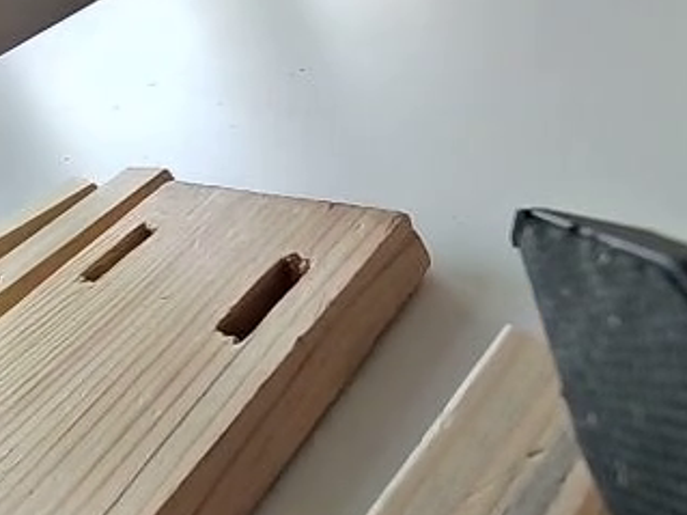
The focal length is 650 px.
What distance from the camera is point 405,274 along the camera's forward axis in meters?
0.216

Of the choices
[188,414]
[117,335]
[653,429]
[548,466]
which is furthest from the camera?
[117,335]

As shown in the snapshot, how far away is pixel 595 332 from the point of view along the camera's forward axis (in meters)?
0.082

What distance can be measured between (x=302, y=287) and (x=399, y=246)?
0.035 meters

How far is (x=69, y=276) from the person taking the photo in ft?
0.832

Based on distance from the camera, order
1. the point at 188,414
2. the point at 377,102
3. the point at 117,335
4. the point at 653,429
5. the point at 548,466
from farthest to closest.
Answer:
1. the point at 377,102
2. the point at 117,335
3. the point at 188,414
4. the point at 548,466
5. the point at 653,429

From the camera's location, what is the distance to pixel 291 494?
0.179 metres

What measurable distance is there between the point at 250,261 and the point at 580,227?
6.01 inches

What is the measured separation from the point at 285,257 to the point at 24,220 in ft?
0.547

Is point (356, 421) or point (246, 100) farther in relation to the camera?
point (246, 100)

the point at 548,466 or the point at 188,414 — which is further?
the point at 188,414

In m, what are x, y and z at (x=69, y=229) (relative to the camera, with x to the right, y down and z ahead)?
(-0.125, -0.012, 0.286)

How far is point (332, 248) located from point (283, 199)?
4.3cm

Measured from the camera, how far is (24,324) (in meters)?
0.236

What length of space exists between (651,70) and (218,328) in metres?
0.214

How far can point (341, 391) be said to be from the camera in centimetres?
20.1

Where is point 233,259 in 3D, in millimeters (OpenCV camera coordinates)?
(-39, 1, 228)

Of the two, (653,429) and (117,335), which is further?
(117,335)

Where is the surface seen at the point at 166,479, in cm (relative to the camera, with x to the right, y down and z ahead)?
(-4.3, 5.4, 16.2)

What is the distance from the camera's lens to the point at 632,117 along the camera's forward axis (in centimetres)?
26.7

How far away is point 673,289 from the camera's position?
0.067 m

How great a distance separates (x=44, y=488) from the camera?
0.171m

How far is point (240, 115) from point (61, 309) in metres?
0.196
